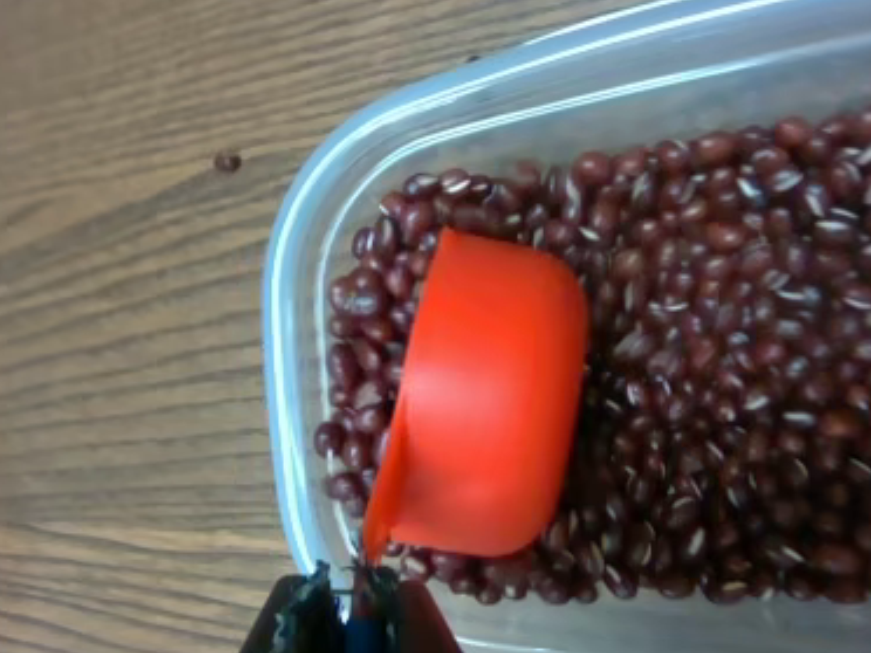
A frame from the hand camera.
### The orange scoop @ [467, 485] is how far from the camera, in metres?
0.129 m

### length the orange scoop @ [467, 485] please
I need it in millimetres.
58 mm

